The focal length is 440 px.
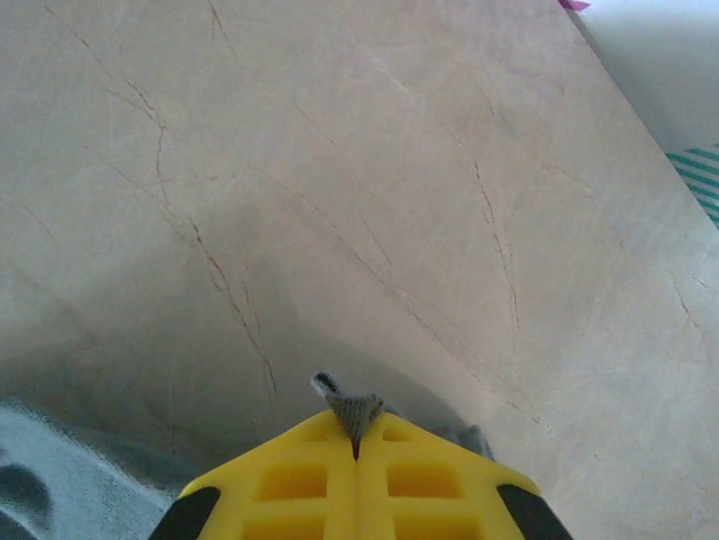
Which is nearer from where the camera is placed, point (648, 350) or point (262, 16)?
point (262, 16)

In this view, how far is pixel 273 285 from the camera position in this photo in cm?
16.6

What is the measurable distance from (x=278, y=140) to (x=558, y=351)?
0.516ft

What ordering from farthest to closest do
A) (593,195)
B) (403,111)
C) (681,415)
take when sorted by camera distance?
(681,415) → (593,195) → (403,111)

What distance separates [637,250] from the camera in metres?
0.215

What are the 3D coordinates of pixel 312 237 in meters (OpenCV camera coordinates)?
(-0.015, -0.013, 0.168)

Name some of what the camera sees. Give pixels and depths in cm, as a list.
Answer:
- grey t-shirt [357,405]: 8.2 cm

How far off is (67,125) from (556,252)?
0.653 feet

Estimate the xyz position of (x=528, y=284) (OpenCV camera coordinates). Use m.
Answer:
(0.079, 0.006, 0.198)

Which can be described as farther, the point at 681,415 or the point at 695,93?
the point at 681,415

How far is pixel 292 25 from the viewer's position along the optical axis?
0.524ft

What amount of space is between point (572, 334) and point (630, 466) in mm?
83

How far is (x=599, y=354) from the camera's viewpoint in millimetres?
214

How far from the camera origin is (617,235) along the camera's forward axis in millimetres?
210

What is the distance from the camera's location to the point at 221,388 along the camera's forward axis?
0.536 feet

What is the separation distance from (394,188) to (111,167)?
0.102 m

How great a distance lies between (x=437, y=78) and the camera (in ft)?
0.582

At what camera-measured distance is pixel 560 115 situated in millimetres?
195
